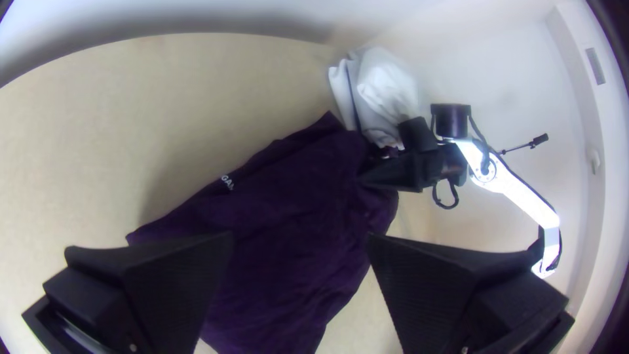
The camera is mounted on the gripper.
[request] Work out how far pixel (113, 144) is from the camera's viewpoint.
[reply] Approximately 159mm.
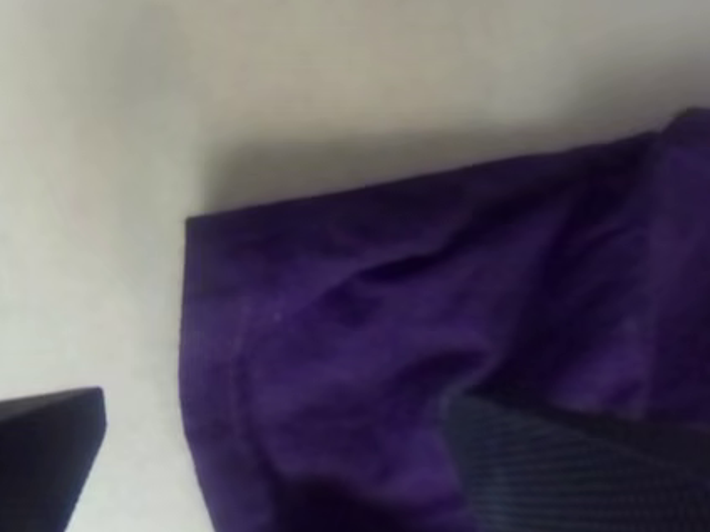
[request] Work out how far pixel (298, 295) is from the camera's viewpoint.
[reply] Approximately 147mm.
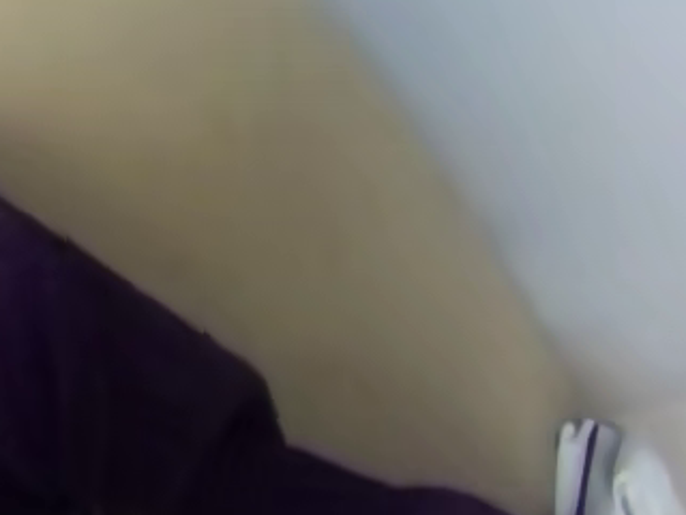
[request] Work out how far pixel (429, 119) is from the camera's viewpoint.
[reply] Approximately 743mm.
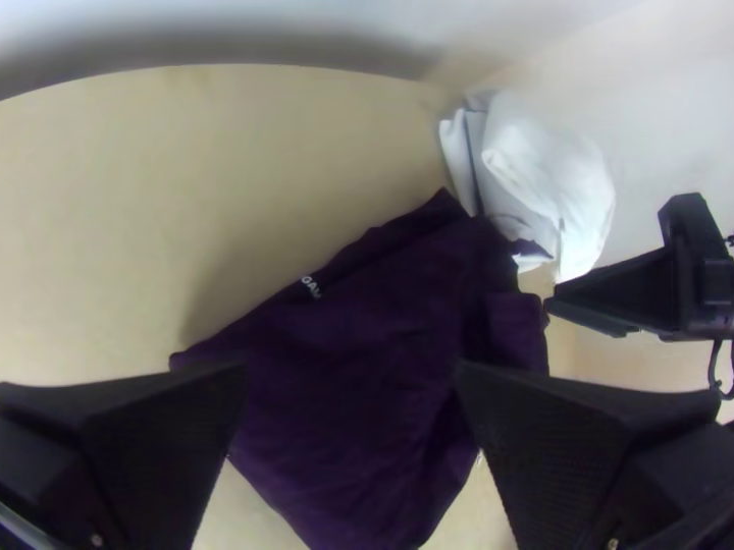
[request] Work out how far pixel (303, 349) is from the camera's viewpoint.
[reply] Approximately 199mm.
